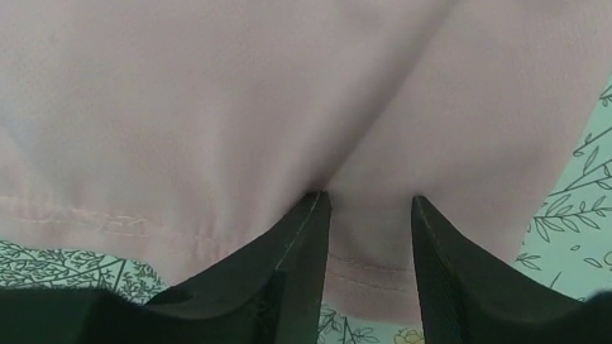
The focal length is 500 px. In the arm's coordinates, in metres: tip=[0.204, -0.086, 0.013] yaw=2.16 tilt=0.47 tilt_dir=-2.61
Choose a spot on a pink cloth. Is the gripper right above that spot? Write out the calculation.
Pink cloth: pixel (230, 24)
Where the gripper would land: (366, 201)
Gap right in the picture ~ -0.035 m
Gap up in the picture ~ 0.054 m
Picture right, in the arm's axes = (cos(yaw), sin(yaw)) = (cos(2.16), sin(2.16)) = (-0.556, 0.831)
Picture up, in the arm's axes = (-sin(yaw), cos(yaw)) = (-0.831, -0.556)
Move = gap right * picture right + gap up * picture up = -0.035 * (-0.556, 0.831) + 0.054 * (-0.831, -0.556) = (-0.025, -0.059) m
New position = tip + move = (0.204, -0.086) + (-0.025, -0.059) = (0.179, -0.145) m
Distance to move = sqrt((-0.025)**2 + (-0.059)**2) = 0.064 m
Lined up (within 0.02 m)? 0.064 >= 0.02, so no
